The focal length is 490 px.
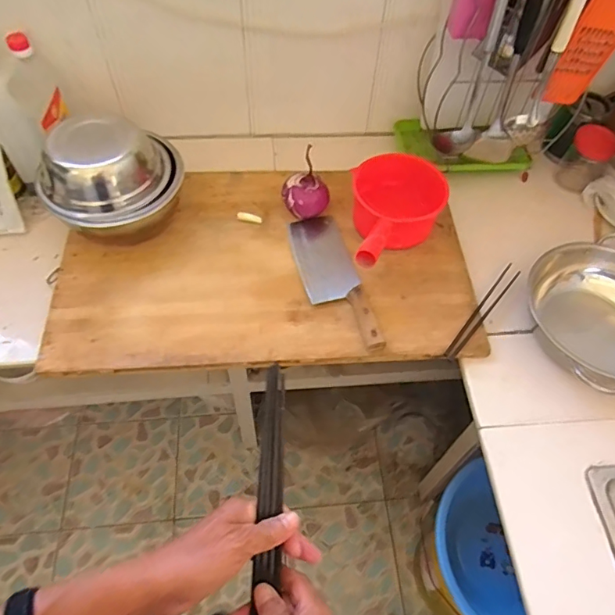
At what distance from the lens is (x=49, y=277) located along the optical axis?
0.84 meters

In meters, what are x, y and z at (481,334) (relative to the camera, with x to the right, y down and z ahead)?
(0.283, 0.045, 0.794)

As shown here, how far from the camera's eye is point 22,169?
923 millimetres

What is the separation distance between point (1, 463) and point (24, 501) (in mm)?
134

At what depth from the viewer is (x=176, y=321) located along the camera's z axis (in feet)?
2.60

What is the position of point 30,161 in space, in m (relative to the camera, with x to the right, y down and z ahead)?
(-0.496, -0.261, 0.910)

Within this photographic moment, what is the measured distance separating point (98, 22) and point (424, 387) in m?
1.20

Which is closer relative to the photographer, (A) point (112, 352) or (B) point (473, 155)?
(A) point (112, 352)

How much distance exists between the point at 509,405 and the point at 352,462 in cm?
80.7

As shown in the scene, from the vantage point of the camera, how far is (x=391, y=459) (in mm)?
1489

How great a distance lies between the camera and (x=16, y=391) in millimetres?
1115

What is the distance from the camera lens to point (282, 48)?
94.9 centimetres

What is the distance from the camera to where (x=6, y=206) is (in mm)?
893

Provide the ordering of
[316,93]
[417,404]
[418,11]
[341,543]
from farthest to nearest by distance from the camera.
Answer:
[417,404] > [341,543] > [316,93] > [418,11]

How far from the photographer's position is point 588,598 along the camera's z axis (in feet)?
1.97

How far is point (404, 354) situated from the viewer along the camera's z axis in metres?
0.78

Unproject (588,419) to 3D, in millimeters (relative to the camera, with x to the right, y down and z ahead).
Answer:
(435, 173, 748)

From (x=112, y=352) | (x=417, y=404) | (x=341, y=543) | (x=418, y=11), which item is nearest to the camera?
(x=112, y=352)

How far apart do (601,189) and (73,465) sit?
150.6cm

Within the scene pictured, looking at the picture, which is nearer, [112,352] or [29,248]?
[112,352]

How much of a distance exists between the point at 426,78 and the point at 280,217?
1.263ft

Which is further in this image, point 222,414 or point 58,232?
point 222,414

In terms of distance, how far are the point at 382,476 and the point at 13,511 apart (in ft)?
3.40
